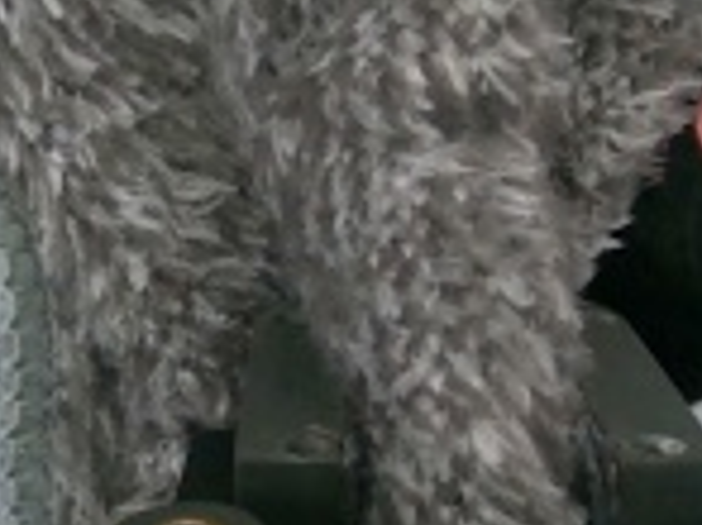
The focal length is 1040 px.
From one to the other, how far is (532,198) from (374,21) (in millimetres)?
20

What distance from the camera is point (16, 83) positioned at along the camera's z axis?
9.7cm

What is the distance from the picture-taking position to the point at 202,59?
0.102m

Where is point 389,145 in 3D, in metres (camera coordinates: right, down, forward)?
(0.003, -0.010, 0.086)

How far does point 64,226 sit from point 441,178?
0.036 meters

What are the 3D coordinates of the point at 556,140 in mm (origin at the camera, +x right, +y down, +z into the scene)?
(19, -11, 95)

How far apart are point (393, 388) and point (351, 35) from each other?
0.031 meters

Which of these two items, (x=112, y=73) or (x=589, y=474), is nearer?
(x=589, y=474)

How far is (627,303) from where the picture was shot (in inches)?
4.26

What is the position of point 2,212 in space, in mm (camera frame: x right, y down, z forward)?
(-33, -5, 98)

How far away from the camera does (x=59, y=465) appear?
97 millimetres

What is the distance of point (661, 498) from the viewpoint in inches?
2.92

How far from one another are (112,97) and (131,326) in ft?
0.072

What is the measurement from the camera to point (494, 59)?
8.8 centimetres

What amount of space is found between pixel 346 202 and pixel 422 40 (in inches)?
0.59

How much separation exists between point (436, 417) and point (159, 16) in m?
0.050

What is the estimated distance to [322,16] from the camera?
9.1 centimetres

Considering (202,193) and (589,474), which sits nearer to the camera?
(589,474)

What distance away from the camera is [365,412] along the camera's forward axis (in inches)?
3.20

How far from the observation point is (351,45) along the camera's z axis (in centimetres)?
8.9
